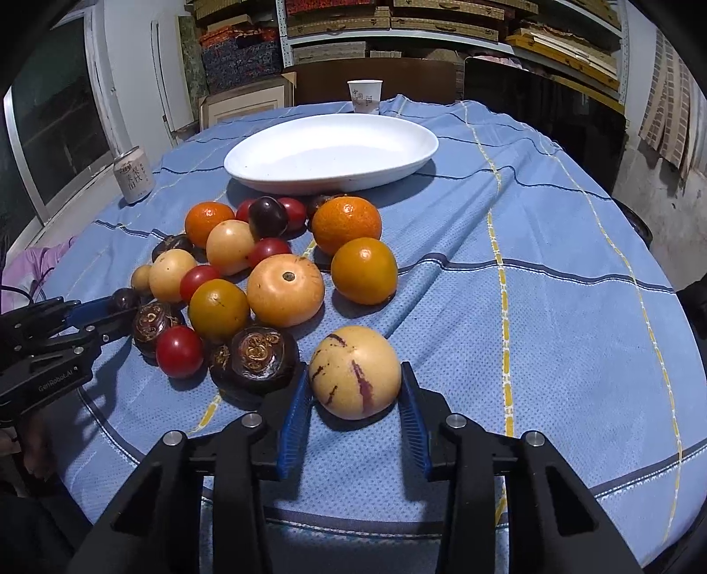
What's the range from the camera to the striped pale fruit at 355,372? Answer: It's about 4.0 inches away.
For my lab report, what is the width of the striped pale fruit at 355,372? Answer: I'd estimate 1.5 inches.
